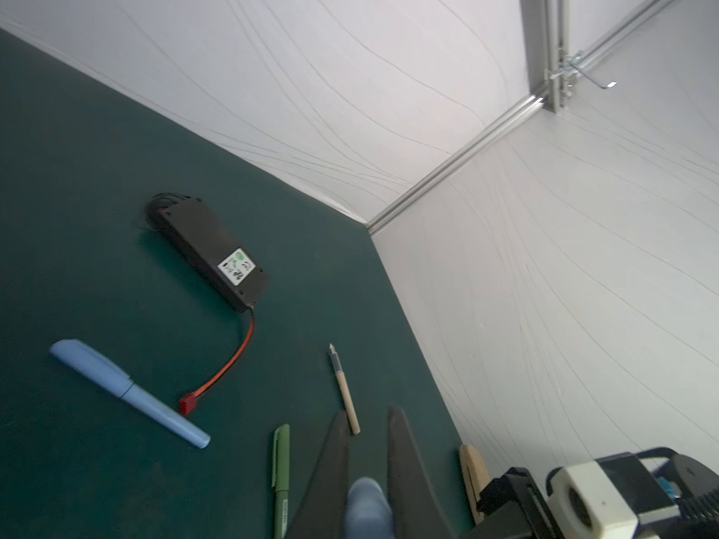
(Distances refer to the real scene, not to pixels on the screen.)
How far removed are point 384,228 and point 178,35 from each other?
662 millimetres

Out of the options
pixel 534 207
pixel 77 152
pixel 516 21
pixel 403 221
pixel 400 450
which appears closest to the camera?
pixel 400 450

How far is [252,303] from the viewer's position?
14.69 inches

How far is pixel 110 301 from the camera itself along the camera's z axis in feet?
0.901

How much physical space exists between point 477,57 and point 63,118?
0.667 meters

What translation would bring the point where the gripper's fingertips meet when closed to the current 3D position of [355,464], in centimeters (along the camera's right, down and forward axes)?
(-0.5, 19.2, 31.1)

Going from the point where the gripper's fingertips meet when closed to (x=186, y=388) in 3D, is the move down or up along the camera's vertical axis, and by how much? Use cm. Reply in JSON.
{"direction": "down", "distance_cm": 5.7}

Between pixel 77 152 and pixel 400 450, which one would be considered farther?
pixel 77 152

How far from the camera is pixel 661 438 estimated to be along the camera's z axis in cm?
55.0

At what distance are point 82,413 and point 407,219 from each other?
0.802 m

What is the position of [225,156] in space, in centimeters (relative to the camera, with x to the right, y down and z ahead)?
(-23.4, -18.6, 52.7)

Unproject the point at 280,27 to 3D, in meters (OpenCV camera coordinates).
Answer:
(-0.113, -0.324, 0.423)

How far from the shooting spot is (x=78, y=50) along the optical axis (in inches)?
14.47

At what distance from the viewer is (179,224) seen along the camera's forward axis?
0.340m

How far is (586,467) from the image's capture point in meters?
0.179

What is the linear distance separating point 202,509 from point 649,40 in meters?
1.089

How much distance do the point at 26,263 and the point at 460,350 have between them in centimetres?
76.1

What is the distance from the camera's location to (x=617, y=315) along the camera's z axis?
1.995 feet

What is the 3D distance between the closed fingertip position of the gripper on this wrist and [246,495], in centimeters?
26.1

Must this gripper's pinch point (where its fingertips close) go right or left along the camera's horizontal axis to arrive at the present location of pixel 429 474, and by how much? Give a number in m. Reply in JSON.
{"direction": "right", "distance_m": 0.119}

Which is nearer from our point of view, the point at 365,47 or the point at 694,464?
the point at 694,464

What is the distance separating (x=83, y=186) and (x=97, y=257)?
80mm

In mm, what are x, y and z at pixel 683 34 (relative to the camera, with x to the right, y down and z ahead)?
(687, -465, 618)

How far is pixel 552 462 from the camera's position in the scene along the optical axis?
2.069 ft

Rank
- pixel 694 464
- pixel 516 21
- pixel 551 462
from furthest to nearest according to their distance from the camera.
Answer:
pixel 551 462
pixel 516 21
pixel 694 464

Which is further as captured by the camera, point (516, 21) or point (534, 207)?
point (534, 207)

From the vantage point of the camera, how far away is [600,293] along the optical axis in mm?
629
